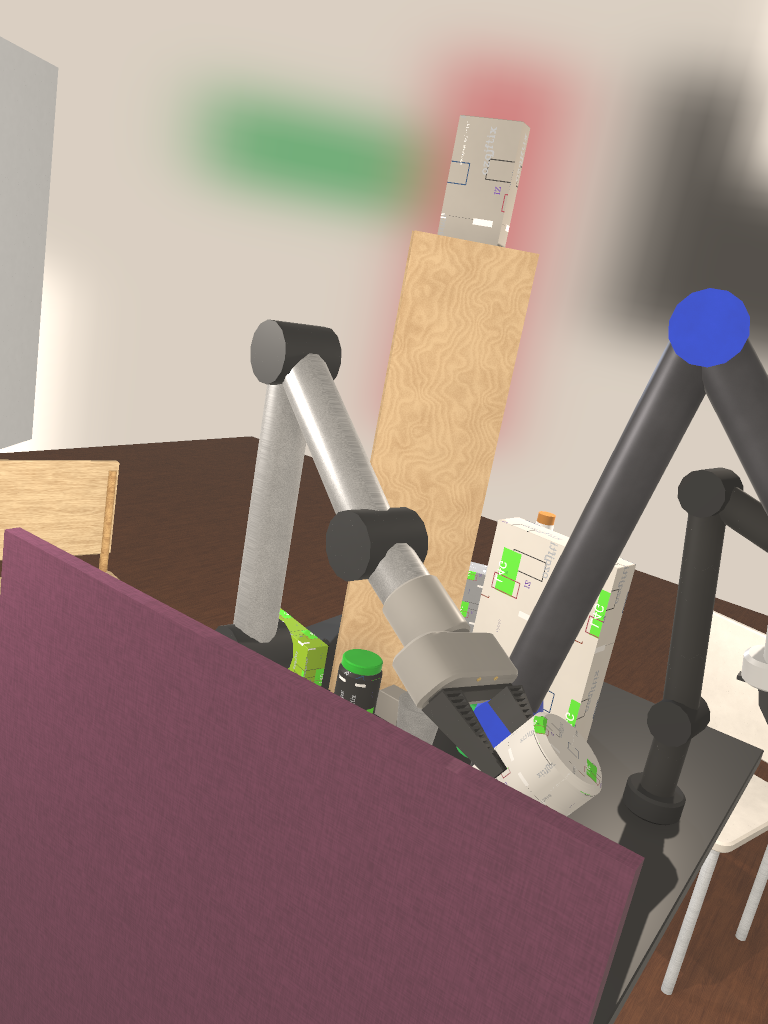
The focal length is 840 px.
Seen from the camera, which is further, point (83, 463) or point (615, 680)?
point (615, 680)

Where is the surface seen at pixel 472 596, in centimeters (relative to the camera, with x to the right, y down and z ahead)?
(16.4, 15.7, 156.0)

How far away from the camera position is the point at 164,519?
497.2 centimetres

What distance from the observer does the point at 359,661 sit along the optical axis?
1262 millimetres

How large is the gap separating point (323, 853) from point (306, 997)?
15.8cm

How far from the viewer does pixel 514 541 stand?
1.268 meters

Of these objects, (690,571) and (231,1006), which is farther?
(690,571)

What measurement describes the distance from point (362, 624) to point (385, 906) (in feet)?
1.990

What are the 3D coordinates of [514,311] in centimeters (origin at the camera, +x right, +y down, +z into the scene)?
(18.4, -28.2, 118.4)

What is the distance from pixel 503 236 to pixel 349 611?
60.7 centimetres

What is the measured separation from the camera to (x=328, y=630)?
1581 millimetres

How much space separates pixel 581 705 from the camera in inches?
47.65

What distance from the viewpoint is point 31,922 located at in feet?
3.549

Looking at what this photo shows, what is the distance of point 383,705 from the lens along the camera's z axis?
4.255ft

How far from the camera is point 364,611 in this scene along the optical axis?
1.314 metres

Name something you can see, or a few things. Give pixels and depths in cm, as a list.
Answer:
- box (483,179): 120.2 cm

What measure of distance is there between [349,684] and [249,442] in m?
6.290

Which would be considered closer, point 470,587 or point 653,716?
point 653,716
